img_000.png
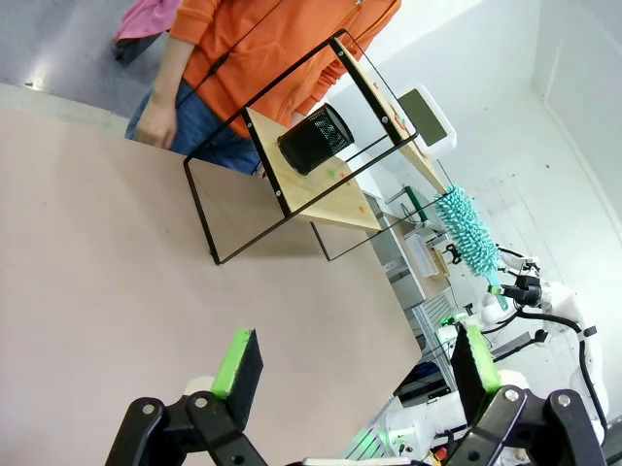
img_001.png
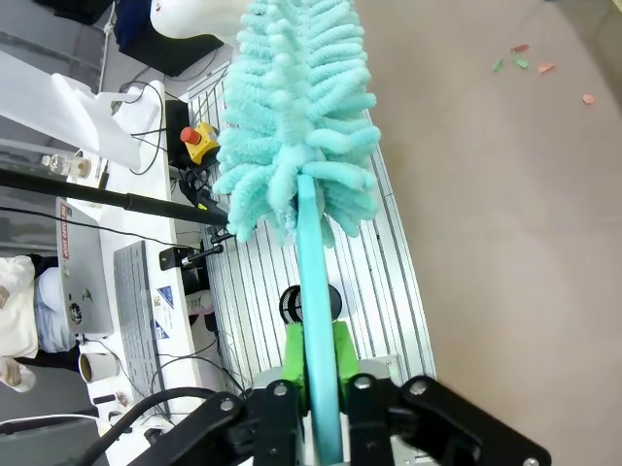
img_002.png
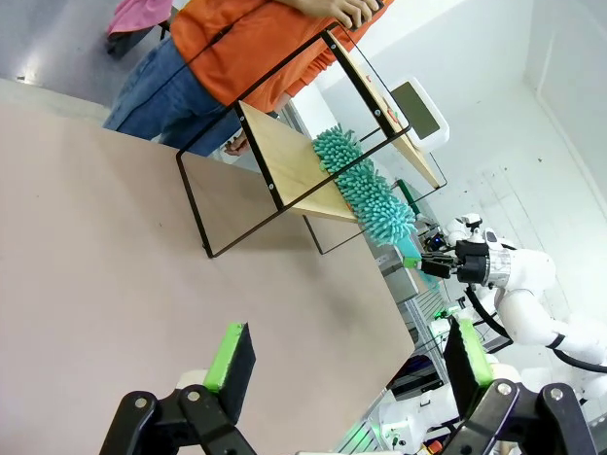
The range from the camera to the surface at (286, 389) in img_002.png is 2 feet.
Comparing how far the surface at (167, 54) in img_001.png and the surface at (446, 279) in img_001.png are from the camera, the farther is the surface at (167, 54) in img_001.png.
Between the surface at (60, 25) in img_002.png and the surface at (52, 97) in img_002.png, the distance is 2 feet.
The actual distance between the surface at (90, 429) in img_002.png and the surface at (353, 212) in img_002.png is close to 2 feet.
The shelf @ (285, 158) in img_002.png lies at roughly 2 feet from the camera.
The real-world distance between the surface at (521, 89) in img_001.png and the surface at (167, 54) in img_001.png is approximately 7 feet.
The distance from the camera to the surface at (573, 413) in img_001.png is 1 foot.
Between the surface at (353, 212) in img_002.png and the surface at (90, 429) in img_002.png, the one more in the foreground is the surface at (90, 429) in img_002.png.
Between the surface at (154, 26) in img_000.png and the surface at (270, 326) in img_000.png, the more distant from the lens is the surface at (154, 26) in img_000.png.
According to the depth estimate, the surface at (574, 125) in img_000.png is 8 feet from the camera.
